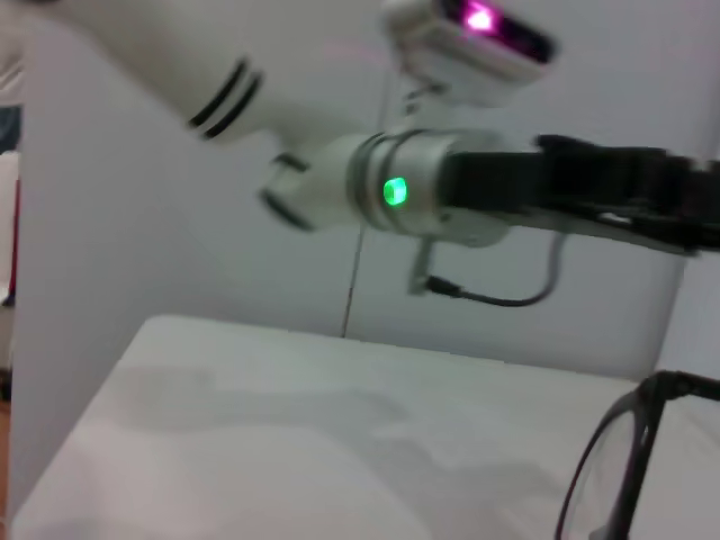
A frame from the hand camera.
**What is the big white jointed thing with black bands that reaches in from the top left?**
It is a robot arm.

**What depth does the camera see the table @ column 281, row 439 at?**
About 51.9 centimetres.

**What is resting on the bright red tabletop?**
The tabletop is white, not red.

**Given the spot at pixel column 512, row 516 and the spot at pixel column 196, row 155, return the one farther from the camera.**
The spot at pixel column 196, row 155.

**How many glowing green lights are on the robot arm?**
One green light.

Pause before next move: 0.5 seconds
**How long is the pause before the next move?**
The pause before the next move is 0.5 seconds.

